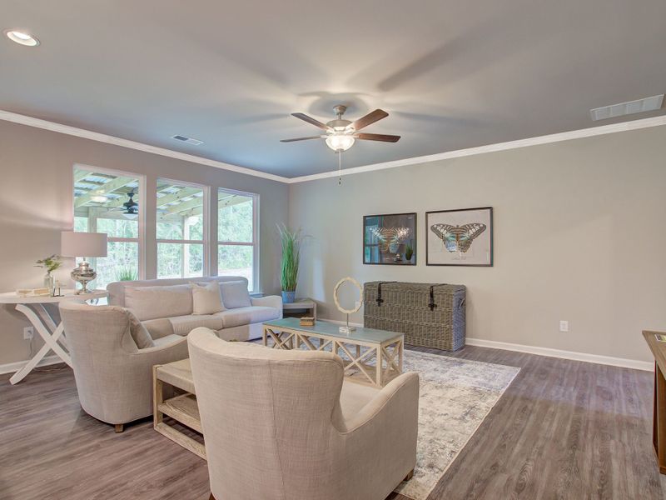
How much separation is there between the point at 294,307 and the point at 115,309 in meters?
3.68

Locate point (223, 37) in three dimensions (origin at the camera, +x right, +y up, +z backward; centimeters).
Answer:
(-73, 140, -246)

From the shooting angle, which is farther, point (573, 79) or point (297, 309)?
point (297, 309)

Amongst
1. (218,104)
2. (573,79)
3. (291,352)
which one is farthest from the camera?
(218,104)

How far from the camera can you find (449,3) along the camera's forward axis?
2.11 m

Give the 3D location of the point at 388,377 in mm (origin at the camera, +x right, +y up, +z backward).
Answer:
(510, -1178, -3424)

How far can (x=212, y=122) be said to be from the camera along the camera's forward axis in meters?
4.02

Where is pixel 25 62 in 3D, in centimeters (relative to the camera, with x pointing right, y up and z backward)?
(-230, 140, -278)

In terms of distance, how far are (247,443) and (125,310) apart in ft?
5.16

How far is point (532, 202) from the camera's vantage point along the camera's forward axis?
4.60m

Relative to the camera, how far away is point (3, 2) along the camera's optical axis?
2115 millimetres

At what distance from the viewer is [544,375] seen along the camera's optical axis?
12.4 feet

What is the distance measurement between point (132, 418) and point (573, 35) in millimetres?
3903

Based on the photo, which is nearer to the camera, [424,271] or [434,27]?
[434,27]

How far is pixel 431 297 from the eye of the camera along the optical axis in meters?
4.82

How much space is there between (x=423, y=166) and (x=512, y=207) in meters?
1.38

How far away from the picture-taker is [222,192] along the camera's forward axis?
5941 mm

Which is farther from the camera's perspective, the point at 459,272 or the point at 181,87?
the point at 459,272

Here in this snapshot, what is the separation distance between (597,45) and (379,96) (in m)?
1.60

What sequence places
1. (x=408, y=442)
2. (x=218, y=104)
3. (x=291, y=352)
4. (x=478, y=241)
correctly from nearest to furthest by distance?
(x=291, y=352), (x=408, y=442), (x=218, y=104), (x=478, y=241)

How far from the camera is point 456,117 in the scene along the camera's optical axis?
149 inches

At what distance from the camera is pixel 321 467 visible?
1366 mm

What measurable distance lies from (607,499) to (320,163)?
16.2 ft
